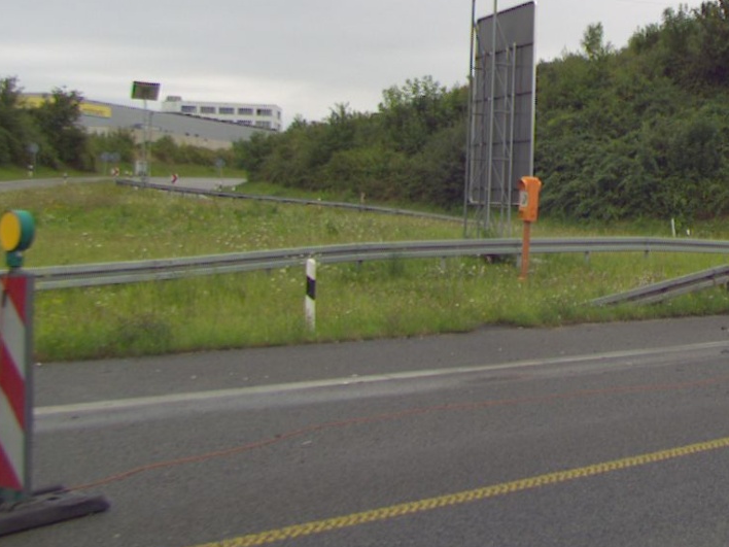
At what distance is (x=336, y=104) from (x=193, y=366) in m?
65.0

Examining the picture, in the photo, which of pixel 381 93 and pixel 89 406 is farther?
pixel 381 93

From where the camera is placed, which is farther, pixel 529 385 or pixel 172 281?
pixel 172 281

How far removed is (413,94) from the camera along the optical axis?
71000 millimetres

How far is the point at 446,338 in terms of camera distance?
1269cm

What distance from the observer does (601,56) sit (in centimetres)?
6617

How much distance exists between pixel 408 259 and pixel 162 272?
5.48 meters

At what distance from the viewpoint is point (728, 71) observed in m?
62.5

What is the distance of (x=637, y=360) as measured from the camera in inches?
418

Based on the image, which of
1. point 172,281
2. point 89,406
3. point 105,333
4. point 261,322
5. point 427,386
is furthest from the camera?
point 172,281

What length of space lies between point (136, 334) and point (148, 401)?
361cm

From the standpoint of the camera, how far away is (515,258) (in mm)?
21385

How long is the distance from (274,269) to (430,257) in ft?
14.2

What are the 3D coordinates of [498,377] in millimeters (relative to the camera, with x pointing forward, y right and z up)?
(9675, 1282, -947)

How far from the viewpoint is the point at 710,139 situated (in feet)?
175

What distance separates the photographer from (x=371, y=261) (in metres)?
19.6

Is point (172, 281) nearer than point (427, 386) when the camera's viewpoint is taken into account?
No

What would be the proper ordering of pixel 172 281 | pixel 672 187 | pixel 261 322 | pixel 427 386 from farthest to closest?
pixel 672 187 > pixel 172 281 > pixel 261 322 > pixel 427 386

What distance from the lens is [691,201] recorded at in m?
53.1

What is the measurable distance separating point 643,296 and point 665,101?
158 ft

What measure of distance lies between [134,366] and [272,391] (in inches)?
88.3

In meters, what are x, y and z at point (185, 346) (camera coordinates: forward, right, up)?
(12.09, -1.96, -0.78)

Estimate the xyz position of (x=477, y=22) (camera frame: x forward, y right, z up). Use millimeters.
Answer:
(23441, 2626, 5623)
